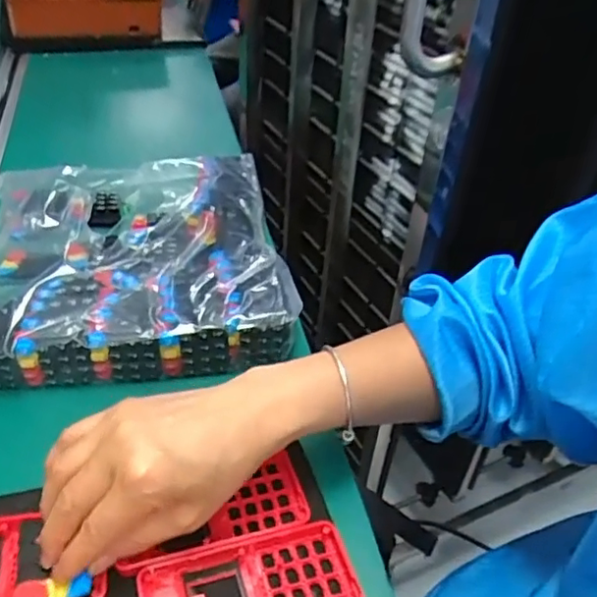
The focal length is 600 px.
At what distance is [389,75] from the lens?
640 mm

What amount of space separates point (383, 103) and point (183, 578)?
0.512 m

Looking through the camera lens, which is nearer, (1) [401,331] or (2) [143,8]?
(1) [401,331]

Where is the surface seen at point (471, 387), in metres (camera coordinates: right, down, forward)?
(0.118, 0.061, 0.415)

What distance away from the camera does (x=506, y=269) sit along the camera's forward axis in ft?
1.489

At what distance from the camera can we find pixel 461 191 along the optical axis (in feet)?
2.108

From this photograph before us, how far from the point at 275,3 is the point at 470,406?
631 millimetres

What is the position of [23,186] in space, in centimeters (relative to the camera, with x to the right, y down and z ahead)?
(-29.6, -12.0, 64.6)

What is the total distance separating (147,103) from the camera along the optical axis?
3.559ft

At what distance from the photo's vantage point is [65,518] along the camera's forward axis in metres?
0.318

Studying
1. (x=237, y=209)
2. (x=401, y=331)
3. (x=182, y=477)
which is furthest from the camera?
(x=237, y=209)

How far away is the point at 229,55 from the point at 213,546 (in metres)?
1.520

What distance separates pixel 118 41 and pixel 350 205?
666 mm

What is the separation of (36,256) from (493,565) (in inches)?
20.05

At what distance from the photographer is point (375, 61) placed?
670 millimetres

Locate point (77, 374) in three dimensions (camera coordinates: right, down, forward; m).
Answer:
(-0.174, 0.060, 0.464)

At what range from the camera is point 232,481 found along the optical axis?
0.332 m

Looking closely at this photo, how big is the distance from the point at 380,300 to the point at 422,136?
0.725 feet

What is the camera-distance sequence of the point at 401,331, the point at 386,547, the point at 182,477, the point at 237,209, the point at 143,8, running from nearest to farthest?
the point at 182,477, the point at 401,331, the point at 237,209, the point at 386,547, the point at 143,8

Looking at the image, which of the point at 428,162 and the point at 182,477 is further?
the point at 428,162

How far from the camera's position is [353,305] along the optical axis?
830 millimetres

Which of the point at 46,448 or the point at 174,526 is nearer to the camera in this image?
the point at 174,526

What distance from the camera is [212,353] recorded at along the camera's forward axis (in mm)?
477
